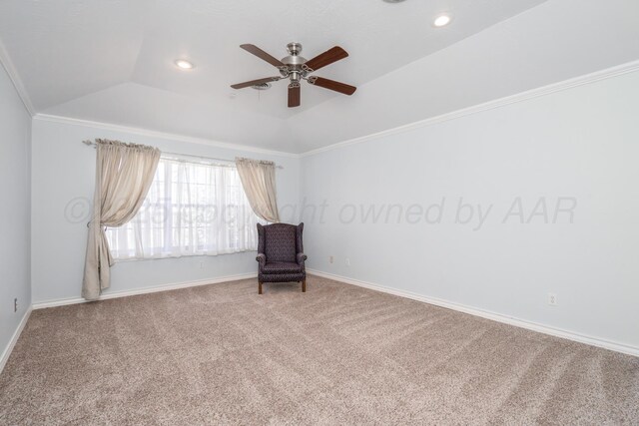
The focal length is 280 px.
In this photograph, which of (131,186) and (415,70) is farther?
(131,186)

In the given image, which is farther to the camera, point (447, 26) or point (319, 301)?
point (319, 301)

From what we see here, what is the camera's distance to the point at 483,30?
2.42 metres

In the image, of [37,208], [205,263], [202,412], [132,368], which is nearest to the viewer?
[202,412]

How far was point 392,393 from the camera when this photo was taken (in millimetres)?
1941

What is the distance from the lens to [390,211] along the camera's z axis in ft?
14.4

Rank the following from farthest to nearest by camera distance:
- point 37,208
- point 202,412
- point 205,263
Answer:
point 205,263, point 37,208, point 202,412

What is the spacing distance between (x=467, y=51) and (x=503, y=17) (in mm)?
407

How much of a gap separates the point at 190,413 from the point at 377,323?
2045mm

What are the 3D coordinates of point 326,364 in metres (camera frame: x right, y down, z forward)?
(0.06, 1.24, 2.31)

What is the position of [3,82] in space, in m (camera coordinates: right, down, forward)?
(-2.59, -1.07, 2.32)

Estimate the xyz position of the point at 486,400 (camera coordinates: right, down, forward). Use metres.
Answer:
(1.10, 1.24, 1.87)

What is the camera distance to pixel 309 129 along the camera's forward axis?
15.8 ft

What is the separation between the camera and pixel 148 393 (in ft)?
6.31

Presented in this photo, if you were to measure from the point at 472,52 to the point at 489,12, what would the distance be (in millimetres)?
482

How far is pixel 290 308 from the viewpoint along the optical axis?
3664mm

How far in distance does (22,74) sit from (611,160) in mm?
5394

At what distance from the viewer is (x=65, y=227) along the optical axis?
150 inches

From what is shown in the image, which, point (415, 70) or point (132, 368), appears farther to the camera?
point (415, 70)

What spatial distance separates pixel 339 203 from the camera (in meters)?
5.23

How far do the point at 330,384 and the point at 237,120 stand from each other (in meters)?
3.81

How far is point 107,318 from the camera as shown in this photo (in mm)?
3287

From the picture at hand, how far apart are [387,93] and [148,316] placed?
3.95 m
